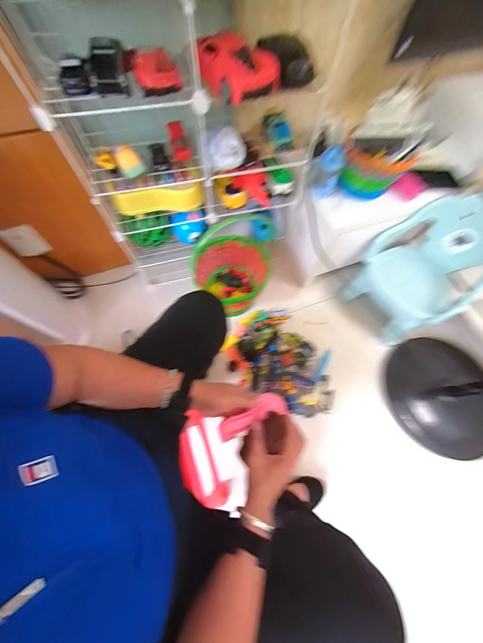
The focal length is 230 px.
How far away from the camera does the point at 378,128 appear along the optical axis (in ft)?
1.862

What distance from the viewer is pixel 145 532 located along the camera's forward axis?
0.818 feet

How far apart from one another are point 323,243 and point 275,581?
87.8 centimetres

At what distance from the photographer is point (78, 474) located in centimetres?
24.2

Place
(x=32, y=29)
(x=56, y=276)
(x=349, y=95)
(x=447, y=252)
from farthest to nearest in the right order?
(x=56, y=276) > (x=447, y=252) > (x=349, y=95) > (x=32, y=29)

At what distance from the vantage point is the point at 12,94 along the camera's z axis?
1.478 feet

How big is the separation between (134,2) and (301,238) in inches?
27.40

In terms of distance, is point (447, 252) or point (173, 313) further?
point (447, 252)

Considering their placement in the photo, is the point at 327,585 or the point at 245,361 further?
the point at 245,361

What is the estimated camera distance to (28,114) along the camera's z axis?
0.497 metres

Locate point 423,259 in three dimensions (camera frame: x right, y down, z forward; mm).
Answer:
(713, -244, 896)

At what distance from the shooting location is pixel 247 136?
71.6cm

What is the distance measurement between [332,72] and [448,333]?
98.7 centimetres

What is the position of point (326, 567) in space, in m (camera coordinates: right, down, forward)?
(0.130, 0.377, 0.351)

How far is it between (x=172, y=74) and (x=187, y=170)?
21.0 centimetres

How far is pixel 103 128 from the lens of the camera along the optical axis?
65.2cm

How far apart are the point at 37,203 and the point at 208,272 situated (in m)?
0.622

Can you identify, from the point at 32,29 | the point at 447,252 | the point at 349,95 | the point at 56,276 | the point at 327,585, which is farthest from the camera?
the point at 56,276

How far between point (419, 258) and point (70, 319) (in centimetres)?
128.2

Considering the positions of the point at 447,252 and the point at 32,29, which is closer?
the point at 32,29

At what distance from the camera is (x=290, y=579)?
0.350m

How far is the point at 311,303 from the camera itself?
103.1 centimetres

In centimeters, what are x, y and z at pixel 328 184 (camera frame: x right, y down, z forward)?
(27.3, -42.8, 71.5)
